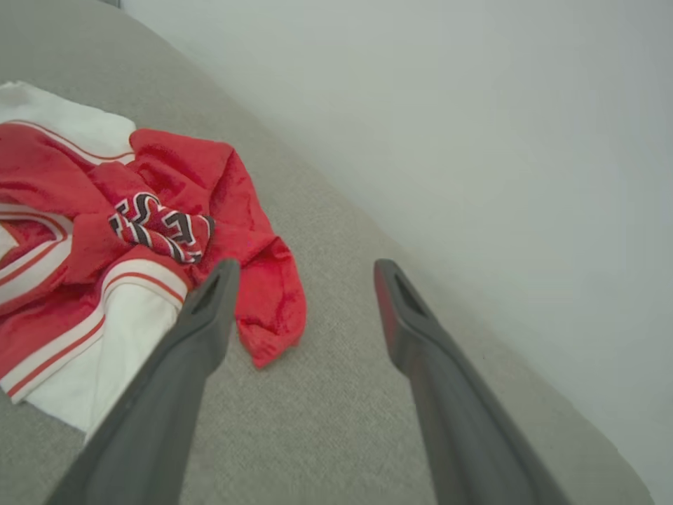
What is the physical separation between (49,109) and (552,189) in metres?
0.617

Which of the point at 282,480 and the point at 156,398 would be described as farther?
the point at 282,480

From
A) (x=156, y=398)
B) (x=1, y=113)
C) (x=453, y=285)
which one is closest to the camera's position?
(x=156, y=398)

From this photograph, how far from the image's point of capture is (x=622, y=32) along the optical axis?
0.401m

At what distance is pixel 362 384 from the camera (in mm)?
286

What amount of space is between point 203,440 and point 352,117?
0.551 meters

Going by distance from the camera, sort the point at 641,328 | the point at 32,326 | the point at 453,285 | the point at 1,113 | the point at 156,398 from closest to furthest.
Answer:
the point at 156,398
the point at 32,326
the point at 1,113
the point at 641,328
the point at 453,285

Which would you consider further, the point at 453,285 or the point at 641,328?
the point at 453,285

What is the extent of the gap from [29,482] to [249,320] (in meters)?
0.155

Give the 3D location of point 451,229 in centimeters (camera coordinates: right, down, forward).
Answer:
(19.2, -4.0, 59.7)

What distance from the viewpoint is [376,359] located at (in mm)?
309

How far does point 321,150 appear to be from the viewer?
67.3cm

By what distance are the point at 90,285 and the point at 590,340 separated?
65.2cm

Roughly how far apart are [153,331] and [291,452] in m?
0.124

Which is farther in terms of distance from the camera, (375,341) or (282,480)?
(375,341)

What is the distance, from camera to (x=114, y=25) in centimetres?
49.9

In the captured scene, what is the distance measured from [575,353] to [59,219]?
2.263 ft

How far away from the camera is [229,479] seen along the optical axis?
0.205 metres

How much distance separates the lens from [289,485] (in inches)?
8.57

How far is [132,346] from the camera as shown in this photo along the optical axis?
0.579 feet

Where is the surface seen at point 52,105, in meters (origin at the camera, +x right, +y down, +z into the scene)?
(-0.289, -0.150, 0.315)

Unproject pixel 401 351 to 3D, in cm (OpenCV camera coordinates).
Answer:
(1.6, 2.4, 8.7)

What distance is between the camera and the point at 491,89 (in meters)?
0.489
